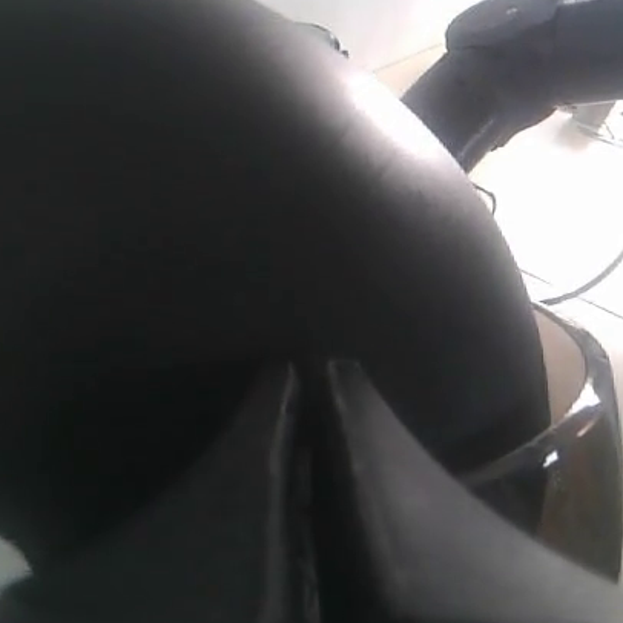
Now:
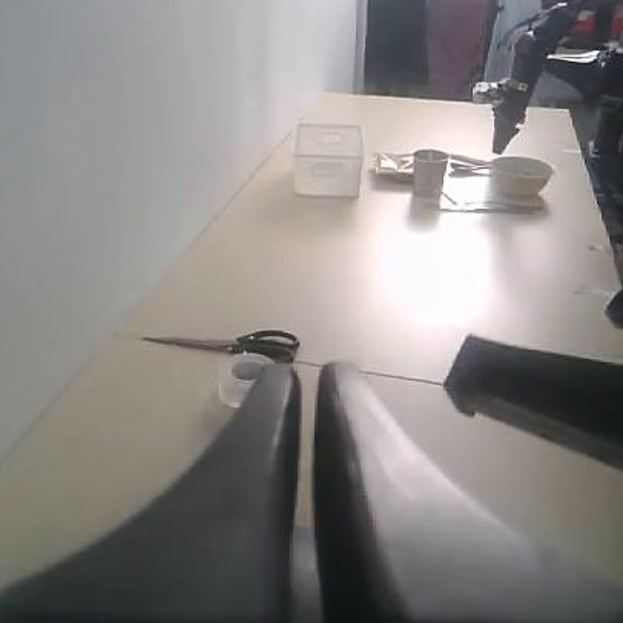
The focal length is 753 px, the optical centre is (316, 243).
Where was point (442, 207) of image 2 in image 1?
[600, 137]
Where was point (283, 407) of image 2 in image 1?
on the gripper
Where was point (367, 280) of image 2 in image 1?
[490, 170]
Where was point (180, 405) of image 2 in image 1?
hidden
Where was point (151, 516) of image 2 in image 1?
on the gripper
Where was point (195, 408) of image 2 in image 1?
hidden
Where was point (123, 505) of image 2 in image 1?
hidden
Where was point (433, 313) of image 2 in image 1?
[545, 217]
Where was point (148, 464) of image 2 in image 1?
hidden
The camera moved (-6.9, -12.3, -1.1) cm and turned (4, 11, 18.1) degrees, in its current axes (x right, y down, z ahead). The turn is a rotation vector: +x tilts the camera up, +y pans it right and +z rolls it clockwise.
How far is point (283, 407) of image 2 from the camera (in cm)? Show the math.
Match in image 1: it moves with the camera, so can't triangulate
Depth by eye ≈ 9.8 cm
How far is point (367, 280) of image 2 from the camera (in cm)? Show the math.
Match in image 1: (490, 170)
Lens distortion: small
With the camera's turn undone = (490, 170) rotated by (-4, -11, -18.1) degrees = (322, 196)
Parallax in y = 196 - 280 = -84 px
Pixels from centre = 196 - 243 = -47 px
Depth = (focal length · move down - pixels from centre · move ahead) / parallax = (753 · (-12.3) - (-47) · (-1.1)) / (-84) = (-9261.9 - 51.7) / (-84) = -9313.6 / (-84) = 110.9 cm
